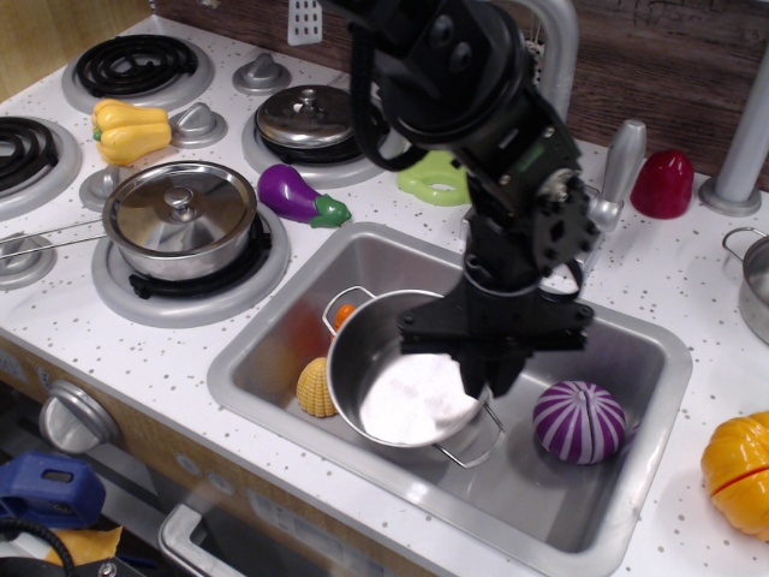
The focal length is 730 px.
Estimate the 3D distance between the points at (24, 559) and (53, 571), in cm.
1.2
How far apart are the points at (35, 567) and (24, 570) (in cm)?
0.4
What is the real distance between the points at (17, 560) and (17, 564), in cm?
0.1
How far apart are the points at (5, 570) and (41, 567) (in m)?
0.01
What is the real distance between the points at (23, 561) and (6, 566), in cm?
0.6
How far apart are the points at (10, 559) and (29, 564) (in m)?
0.008
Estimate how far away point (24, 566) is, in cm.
26.3
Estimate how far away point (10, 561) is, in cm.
26.5
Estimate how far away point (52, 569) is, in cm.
26.3
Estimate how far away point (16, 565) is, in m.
0.26
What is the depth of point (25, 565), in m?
0.26
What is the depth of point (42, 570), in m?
0.26
